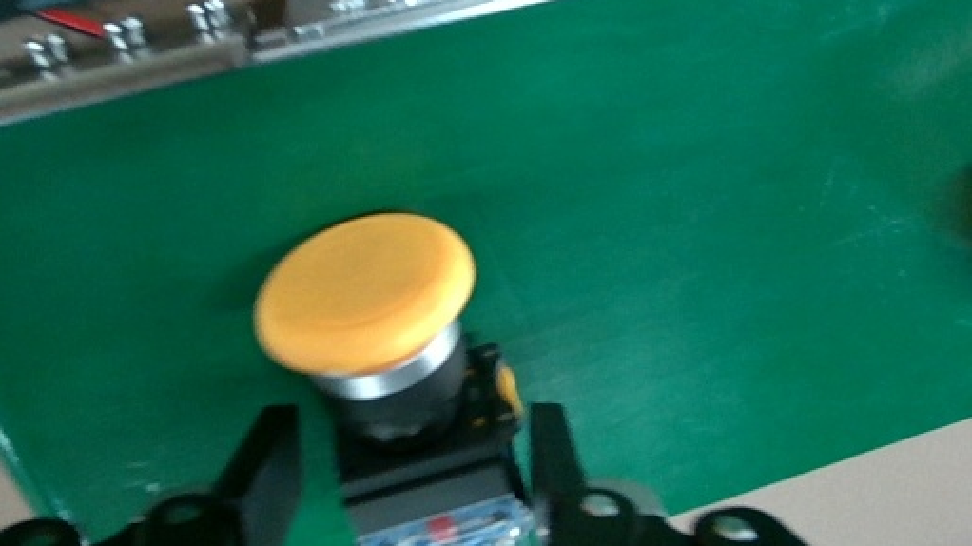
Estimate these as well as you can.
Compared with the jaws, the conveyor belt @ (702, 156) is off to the right.
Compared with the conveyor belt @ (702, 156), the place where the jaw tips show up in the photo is lower.
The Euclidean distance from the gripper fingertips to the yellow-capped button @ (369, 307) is 47 millimeters.
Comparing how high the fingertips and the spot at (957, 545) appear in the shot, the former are higher.
